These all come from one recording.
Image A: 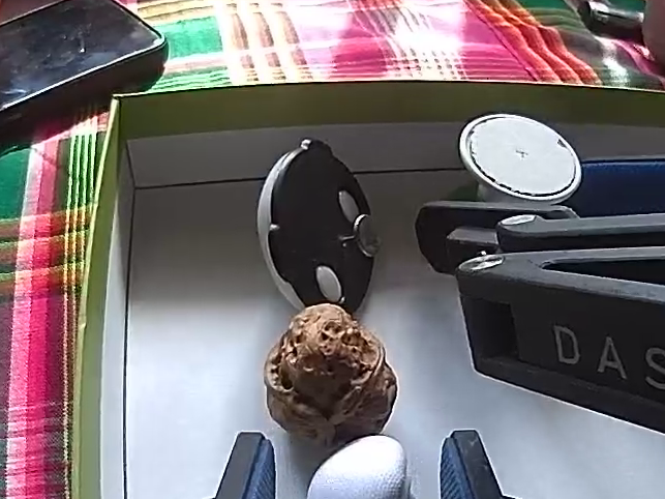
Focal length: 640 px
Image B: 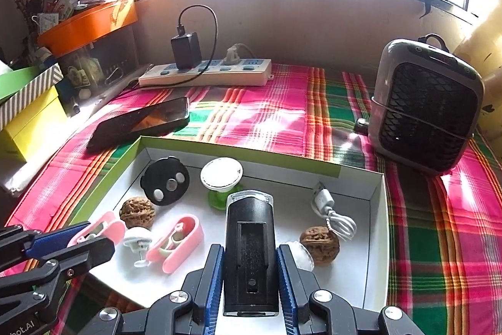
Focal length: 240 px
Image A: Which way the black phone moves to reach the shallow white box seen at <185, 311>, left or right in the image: right.
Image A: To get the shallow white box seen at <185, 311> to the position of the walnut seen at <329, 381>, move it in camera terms 39mm to the right, 12mm down and 38mm back.
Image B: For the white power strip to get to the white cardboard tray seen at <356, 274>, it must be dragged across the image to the right.
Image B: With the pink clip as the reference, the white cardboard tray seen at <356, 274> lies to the right in the picture.
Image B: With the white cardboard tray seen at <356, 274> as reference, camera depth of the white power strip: farther.
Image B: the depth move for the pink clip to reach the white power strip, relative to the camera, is farther
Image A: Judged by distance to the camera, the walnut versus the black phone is closer.
